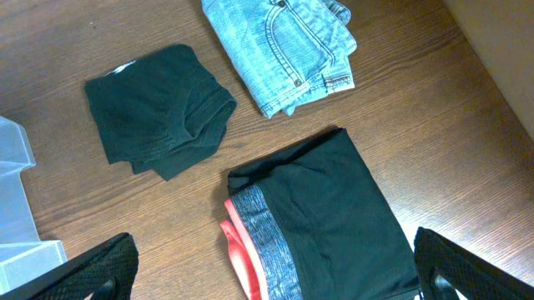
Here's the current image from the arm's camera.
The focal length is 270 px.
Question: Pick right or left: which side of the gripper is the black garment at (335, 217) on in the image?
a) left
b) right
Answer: b)

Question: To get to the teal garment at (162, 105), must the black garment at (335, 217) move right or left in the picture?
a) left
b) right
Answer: a)

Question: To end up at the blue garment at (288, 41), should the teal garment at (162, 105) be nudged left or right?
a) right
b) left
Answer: a)

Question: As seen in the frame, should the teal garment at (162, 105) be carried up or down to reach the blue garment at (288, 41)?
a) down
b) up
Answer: b)

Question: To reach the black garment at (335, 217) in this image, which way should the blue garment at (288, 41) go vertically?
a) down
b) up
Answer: a)

